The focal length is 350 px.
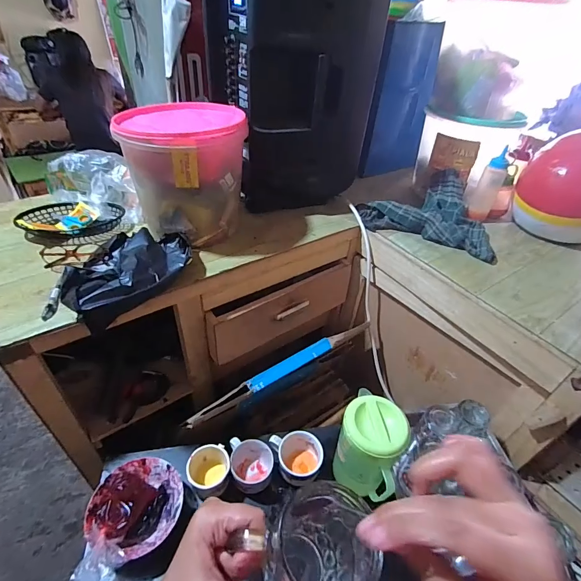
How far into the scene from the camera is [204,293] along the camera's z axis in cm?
72.0

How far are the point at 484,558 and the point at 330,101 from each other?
807mm

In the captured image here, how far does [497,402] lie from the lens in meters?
0.769

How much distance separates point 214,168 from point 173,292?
250mm

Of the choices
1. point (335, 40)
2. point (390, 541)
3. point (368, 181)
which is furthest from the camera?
point (368, 181)

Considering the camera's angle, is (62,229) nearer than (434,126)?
Yes

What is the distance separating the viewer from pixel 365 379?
104.0 cm

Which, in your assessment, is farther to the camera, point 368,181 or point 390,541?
point 368,181

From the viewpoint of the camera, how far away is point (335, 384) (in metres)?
1.015

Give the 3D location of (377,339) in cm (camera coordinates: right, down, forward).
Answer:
(25.4, 14.3, 101.0)

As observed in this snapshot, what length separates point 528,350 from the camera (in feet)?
2.099

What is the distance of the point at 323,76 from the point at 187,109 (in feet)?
1.068

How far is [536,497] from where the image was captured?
29.10 inches

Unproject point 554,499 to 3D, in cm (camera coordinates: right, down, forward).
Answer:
(56.3, 44.6, 73.7)

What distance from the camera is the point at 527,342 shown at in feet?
2.098

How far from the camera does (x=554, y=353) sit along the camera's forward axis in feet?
2.006

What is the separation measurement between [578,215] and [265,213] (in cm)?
74.1

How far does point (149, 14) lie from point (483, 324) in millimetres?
1338

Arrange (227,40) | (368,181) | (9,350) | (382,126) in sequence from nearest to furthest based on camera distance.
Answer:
(9,350) < (227,40) < (368,181) < (382,126)

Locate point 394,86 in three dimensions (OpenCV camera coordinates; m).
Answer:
(0.344, -0.679, 1.149)

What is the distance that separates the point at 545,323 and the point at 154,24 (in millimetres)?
1392

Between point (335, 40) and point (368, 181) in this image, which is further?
point (368, 181)

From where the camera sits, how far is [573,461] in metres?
0.698
